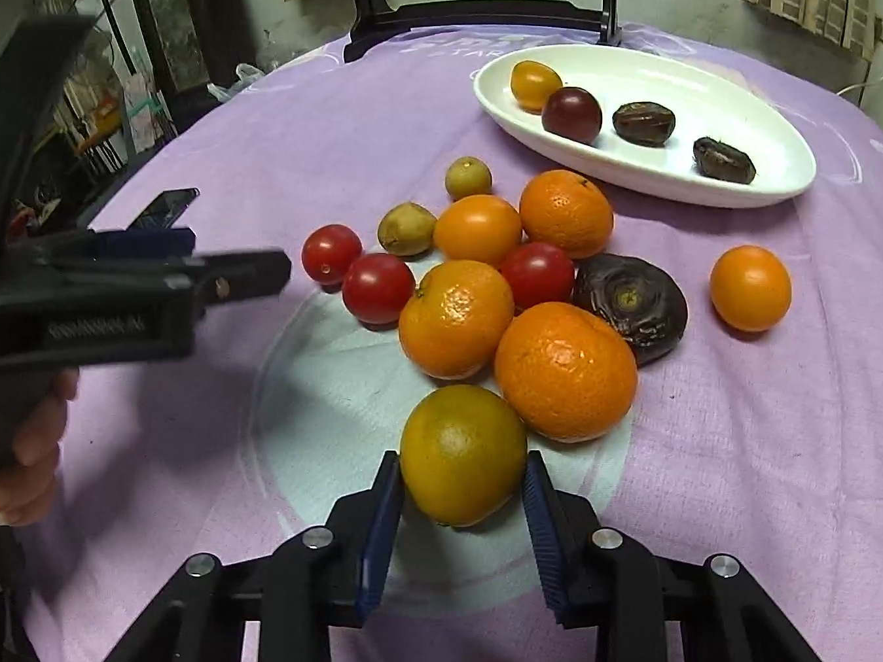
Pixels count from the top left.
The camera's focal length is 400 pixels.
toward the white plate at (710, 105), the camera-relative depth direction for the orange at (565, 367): farther
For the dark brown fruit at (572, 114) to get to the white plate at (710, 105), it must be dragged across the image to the right.
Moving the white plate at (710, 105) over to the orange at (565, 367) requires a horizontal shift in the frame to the left.
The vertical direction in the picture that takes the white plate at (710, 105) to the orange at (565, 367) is down.
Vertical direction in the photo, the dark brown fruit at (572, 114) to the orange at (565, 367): down.
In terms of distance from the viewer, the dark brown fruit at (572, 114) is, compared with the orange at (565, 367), farther.
